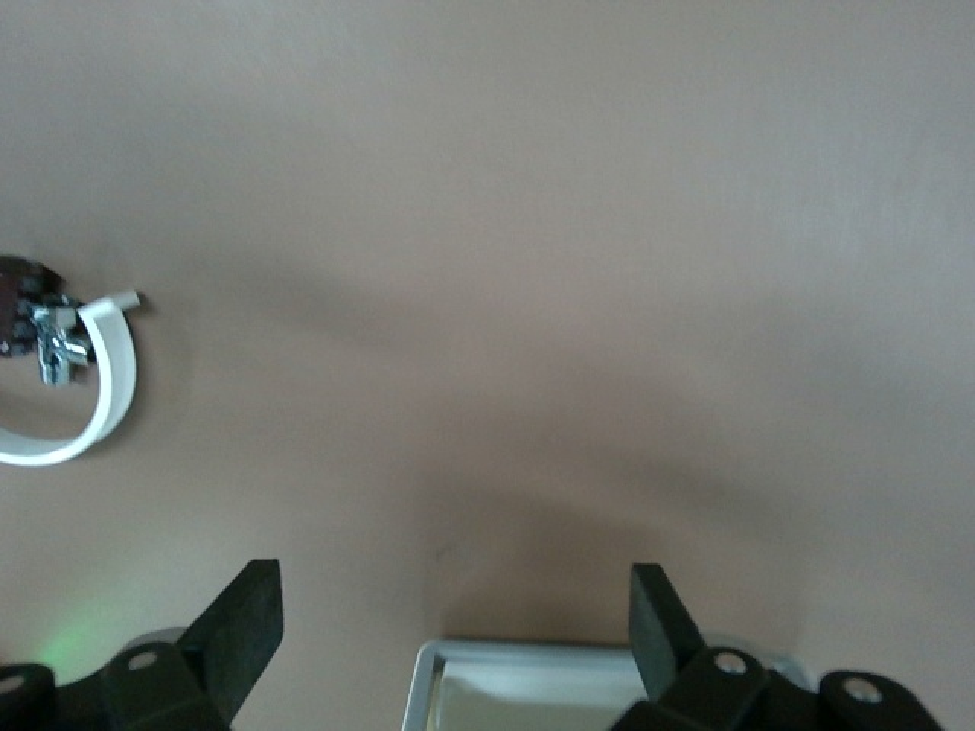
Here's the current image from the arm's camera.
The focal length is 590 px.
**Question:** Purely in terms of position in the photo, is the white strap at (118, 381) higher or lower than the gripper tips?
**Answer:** higher

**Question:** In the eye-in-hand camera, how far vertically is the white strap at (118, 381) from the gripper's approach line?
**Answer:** up by 3.7 centimetres

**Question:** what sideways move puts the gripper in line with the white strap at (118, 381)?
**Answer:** left by 23.5 centimetres

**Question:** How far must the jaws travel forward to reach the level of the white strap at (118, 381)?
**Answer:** ~22.3 centimetres

